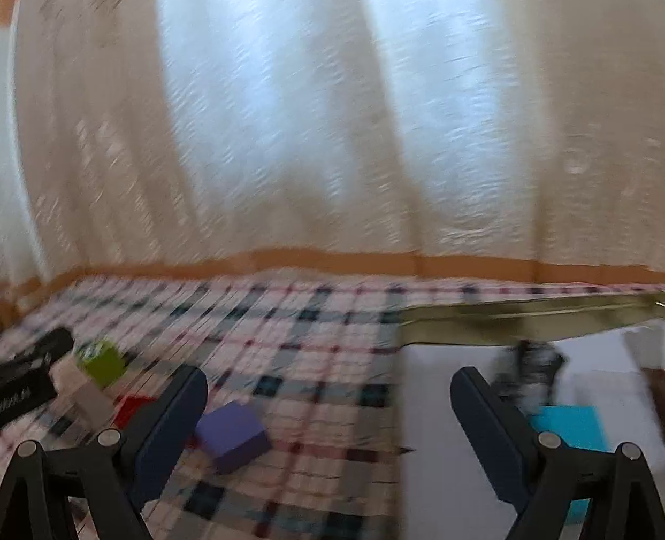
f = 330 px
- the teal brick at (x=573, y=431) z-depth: 12.3cm
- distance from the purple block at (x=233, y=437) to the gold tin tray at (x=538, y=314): 24.8cm
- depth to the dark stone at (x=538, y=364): 18.0cm
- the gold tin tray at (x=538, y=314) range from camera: 23.3cm
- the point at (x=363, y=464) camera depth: 17.2cm
